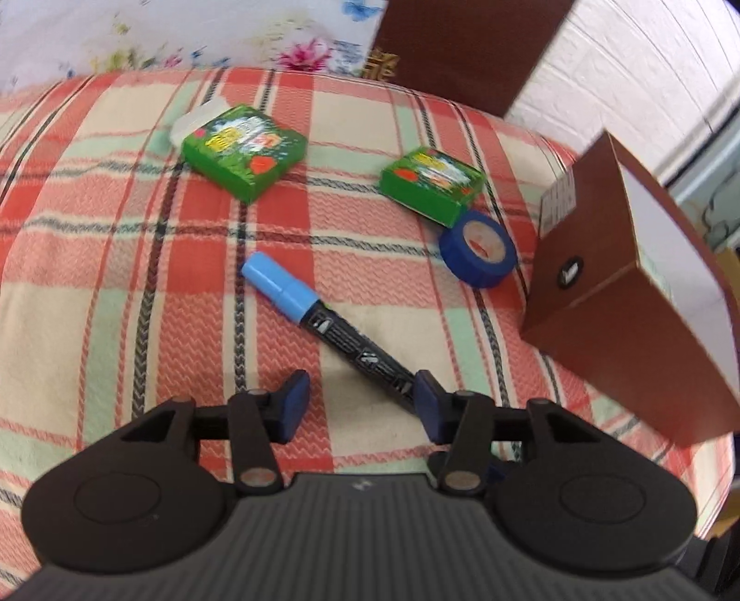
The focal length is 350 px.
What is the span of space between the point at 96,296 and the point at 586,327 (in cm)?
28.7

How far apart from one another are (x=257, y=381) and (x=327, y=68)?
1.100 ft

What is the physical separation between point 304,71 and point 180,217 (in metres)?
0.226

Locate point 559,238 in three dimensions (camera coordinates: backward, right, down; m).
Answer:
(-0.231, 0.152, -0.050)

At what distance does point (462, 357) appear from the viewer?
201 millimetres

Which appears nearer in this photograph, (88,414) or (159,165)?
(88,414)

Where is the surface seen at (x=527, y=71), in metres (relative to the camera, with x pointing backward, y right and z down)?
(-0.336, 0.215, -0.301)

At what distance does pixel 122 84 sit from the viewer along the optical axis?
22.4 cm

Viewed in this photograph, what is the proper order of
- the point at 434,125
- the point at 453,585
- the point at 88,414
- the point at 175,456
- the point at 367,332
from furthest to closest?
the point at 434,125 > the point at 367,332 > the point at 88,414 > the point at 175,456 > the point at 453,585

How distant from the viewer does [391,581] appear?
0.119ft

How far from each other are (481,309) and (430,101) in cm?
25.5

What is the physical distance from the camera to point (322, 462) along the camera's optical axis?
15.0 centimetres

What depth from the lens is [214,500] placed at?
5.1 centimetres

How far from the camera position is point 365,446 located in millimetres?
160

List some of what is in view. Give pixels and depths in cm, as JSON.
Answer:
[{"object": "blue tape roll", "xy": [479, 250], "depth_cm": 22.1}, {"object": "open brown box", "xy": [615, 278], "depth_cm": 15.1}, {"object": "light-blue cap", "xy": [280, 288], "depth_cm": 16.8}]

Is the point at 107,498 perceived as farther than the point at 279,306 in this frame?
No

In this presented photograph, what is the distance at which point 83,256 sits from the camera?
15.2 cm

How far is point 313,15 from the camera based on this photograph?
25.6 centimetres
